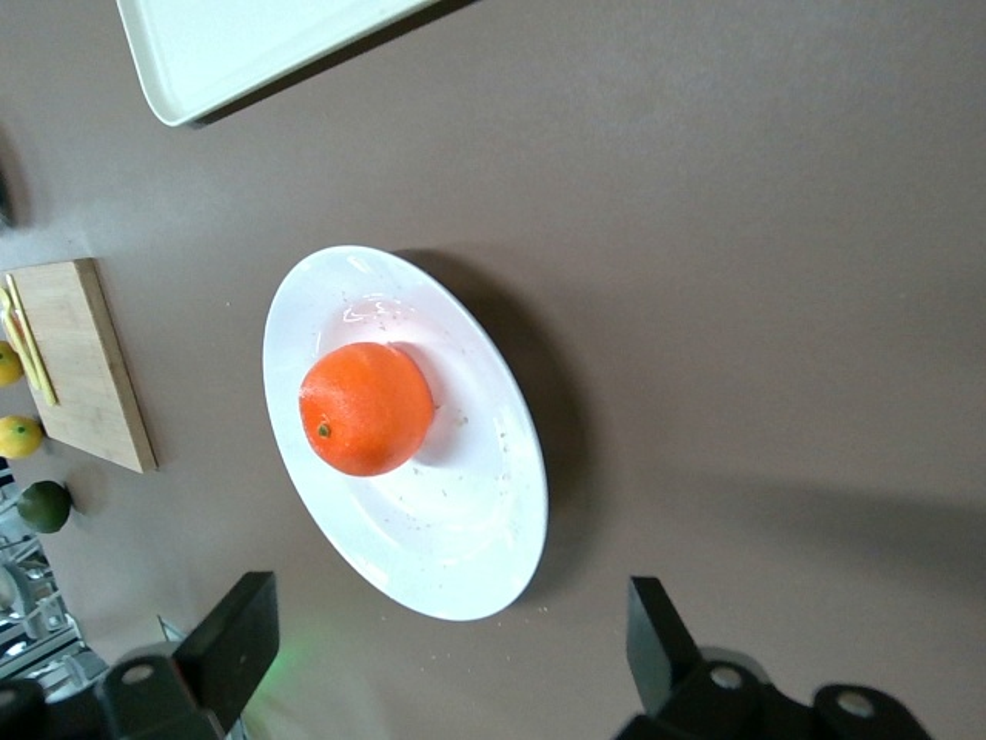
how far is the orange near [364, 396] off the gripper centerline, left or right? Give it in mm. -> 56 millimeters left
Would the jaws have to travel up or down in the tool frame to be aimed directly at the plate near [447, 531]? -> down
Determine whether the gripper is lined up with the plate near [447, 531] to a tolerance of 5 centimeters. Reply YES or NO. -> NO
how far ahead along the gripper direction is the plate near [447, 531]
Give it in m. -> 0.20 meters
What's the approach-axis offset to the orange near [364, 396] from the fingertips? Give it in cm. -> 15 centimeters
